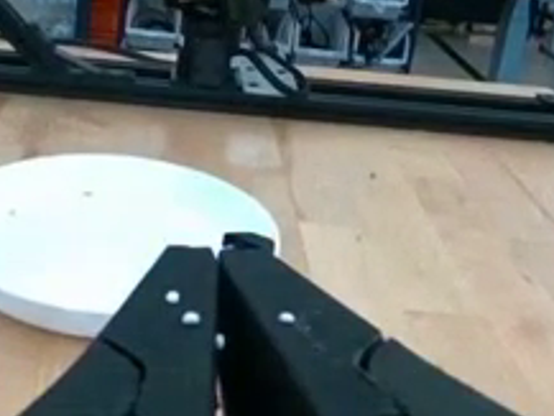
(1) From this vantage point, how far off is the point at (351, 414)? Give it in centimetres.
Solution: About 6.5 centimetres.
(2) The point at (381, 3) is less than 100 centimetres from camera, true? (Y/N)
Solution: N
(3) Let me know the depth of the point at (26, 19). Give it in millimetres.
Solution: About 713 millimetres.
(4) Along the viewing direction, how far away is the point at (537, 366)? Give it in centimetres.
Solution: Roughly 44.9 centimetres from the viewpoint.
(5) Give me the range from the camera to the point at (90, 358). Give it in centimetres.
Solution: 7.1 centimetres or so.
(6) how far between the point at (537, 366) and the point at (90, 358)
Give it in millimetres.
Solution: Somewhere around 408 millimetres.
